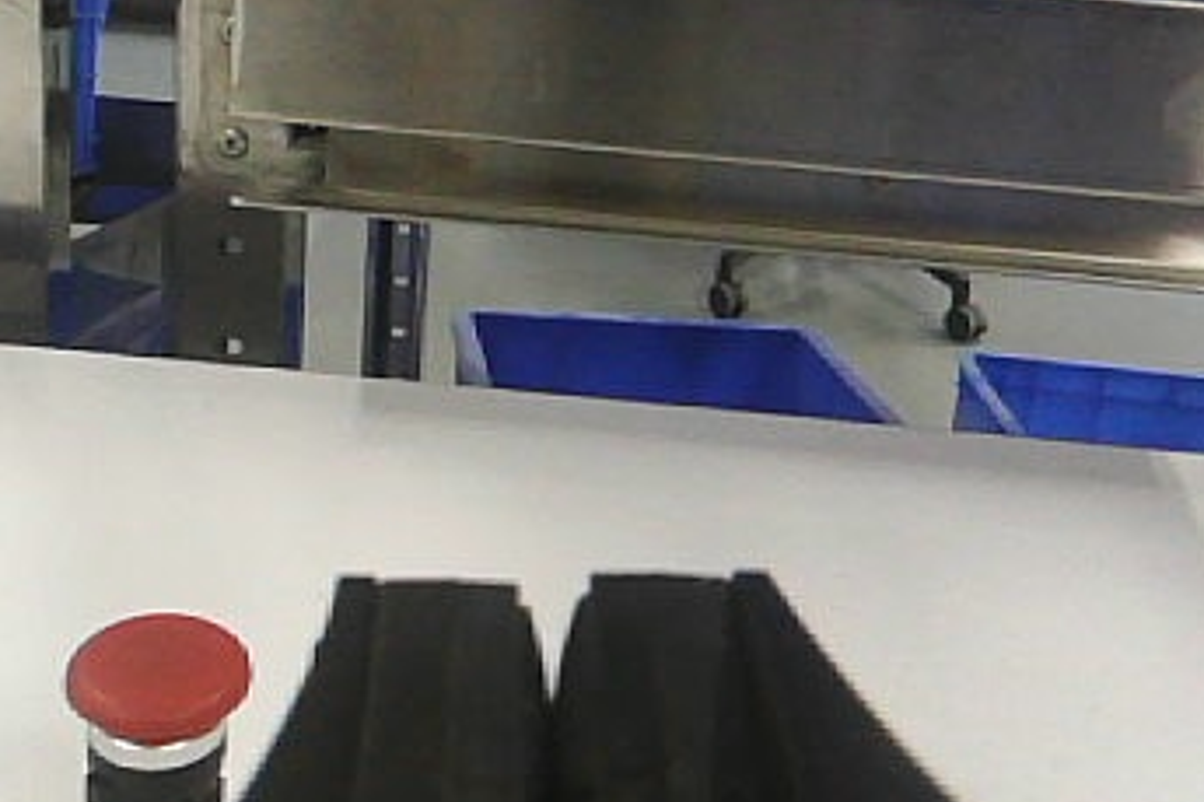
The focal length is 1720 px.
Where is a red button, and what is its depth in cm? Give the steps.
Position in the image: (152, 681)
Edges: (68, 679), (250, 679)
Span in pixels = 250 − 68 = 182 px
Actual span ≈ 3.7 cm
Distance = focal length × actual span / span in pixels = 1720 × 3.7 / 182 = 35.0 cm
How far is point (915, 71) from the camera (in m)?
0.587
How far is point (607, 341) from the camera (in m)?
1.616
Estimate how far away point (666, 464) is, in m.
0.609
